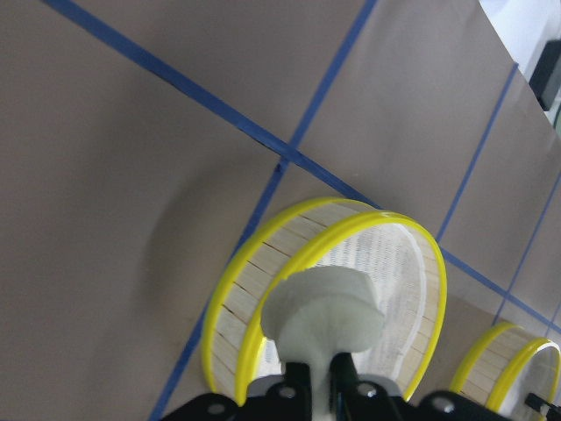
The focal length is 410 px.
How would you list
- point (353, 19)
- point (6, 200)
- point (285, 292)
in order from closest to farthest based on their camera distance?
point (285, 292), point (6, 200), point (353, 19)

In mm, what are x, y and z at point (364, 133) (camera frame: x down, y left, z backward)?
(-67, -70, -355)

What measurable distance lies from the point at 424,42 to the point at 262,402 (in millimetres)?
358

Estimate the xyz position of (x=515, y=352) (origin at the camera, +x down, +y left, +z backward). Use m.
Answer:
(0.194, -0.316, -0.551)

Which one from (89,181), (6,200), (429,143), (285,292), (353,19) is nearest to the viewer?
(285,292)

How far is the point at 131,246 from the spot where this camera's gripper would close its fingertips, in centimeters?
15.3

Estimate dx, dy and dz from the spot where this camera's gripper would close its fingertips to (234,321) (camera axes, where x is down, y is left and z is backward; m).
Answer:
(0.016, 0.045, -0.109)

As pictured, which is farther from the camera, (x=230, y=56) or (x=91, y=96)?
(x=230, y=56)

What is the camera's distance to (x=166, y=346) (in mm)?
293

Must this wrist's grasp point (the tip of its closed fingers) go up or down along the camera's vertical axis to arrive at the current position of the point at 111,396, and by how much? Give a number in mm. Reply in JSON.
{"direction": "down", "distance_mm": 70}

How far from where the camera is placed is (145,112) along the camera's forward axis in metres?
0.246

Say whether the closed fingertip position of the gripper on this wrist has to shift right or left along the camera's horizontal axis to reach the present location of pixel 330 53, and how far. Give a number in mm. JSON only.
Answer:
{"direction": "right", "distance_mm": 24}

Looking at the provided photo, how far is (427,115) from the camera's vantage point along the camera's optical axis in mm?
397

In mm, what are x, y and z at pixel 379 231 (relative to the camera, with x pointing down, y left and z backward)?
(18, -79, -338)

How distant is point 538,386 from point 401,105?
0.501m

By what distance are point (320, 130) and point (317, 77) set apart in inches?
1.59

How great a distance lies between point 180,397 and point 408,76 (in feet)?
1.092

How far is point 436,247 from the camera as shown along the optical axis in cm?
35.5

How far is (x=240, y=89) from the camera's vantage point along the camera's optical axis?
27.9 centimetres

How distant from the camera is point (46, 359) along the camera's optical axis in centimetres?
24.7

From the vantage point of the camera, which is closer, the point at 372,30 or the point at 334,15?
the point at 334,15

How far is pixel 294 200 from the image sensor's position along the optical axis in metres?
0.327

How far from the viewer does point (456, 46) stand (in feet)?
1.304

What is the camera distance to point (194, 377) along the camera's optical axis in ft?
1.028

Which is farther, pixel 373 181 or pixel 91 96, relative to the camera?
pixel 373 181

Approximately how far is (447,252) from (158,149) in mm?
365

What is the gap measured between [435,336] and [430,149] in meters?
0.184
